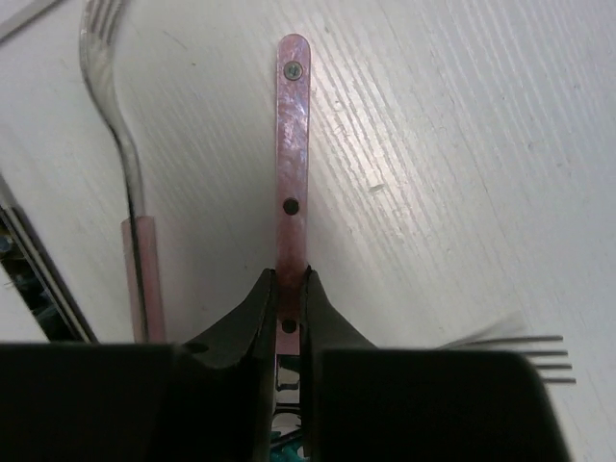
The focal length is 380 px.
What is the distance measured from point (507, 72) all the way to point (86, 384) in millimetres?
162

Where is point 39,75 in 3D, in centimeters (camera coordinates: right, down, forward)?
(-9.7, -5.8, 13.5)

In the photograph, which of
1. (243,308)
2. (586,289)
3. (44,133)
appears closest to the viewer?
(243,308)

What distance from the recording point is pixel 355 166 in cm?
14.6

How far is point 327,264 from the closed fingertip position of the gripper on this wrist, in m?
0.016

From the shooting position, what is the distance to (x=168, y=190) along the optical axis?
145 millimetres

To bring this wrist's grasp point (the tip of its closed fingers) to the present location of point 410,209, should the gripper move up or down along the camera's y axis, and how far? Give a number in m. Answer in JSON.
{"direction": "up", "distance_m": 0.027}

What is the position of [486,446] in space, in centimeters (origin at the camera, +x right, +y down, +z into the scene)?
(1.4, 1.6, 2.9)

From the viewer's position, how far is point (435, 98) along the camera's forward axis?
14.2cm

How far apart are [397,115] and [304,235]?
5.7cm

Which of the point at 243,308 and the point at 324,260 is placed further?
the point at 324,260

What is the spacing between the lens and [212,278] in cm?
15.3

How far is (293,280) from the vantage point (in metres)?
0.140

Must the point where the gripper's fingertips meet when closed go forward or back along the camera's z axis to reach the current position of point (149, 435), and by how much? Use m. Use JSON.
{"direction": "back", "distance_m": 0.118}

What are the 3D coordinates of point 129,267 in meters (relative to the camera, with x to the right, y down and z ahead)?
(-0.072, 0.012, 0.150)

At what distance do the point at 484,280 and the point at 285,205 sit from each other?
0.296 ft

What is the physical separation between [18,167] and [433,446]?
0.169 metres

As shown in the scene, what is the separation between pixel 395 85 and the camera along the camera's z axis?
0.140 meters

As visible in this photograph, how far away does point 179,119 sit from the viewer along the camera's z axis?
0.140 meters

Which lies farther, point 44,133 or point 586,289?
point 586,289

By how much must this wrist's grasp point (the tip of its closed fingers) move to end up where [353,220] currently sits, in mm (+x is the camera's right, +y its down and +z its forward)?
(24, -23, 1)

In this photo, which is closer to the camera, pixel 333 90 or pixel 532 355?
pixel 333 90

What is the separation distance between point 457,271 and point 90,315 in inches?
6.00

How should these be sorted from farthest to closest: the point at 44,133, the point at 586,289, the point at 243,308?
the point at 586,289, the point at 44,133, the point at 243,308

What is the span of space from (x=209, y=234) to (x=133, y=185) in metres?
0.034

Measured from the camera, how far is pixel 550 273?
0.158 m

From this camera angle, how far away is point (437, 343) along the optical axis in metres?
0.162
